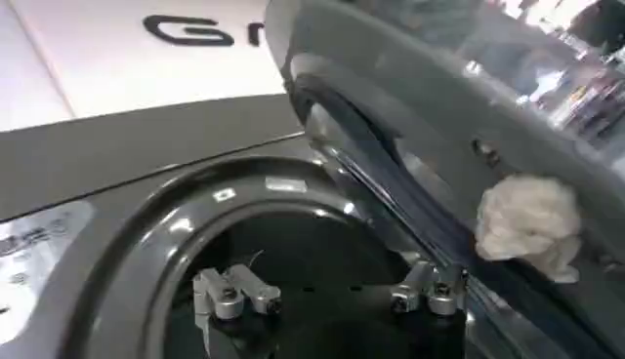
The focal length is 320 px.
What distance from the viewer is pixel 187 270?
0.403 m

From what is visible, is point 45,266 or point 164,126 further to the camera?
point 164,126

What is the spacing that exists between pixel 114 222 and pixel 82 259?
0.054 m

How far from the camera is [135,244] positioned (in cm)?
40.0

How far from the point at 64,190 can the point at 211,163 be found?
0.194 metres

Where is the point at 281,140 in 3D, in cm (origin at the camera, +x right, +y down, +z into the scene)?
(-5.7, -7.7, 63.9)

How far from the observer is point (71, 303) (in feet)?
1.095

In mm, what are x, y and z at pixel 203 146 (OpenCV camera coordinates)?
(-179, -55, 539)

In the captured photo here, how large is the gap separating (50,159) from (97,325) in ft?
0.773

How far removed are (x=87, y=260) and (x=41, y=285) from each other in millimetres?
44

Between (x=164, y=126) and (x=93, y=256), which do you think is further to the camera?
(x=164, y=126)

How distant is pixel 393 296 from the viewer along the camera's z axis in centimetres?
17.2

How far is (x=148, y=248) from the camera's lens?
1.320 ft

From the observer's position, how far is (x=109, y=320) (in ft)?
1.102

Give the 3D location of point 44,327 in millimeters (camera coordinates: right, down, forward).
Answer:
(-261, 145, 314)

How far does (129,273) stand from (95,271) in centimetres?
3.5

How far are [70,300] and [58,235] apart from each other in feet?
0.273

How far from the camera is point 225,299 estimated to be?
0.161 meters

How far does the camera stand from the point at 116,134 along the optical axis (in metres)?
0.484

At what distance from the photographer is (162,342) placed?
0.339 m
